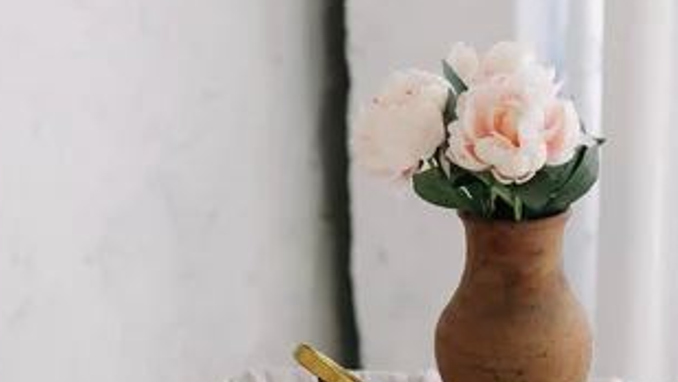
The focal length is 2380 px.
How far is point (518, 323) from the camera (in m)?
2.463
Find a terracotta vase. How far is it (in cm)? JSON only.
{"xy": [514, 334], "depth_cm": 246.4}
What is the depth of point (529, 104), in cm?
233.1
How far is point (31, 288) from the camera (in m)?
3.141
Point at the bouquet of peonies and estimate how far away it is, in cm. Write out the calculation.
Location: (481, 137)
Edges: (358, 117), (597, 154)
Size in pixels = √((597 - 358)² + (154 - 117)²) = 242 px
Real size ≈ 24.4 cm
Depth = focal length · real size / size in pixels = 2380 · 24.4 / 242 = 240.0 cm
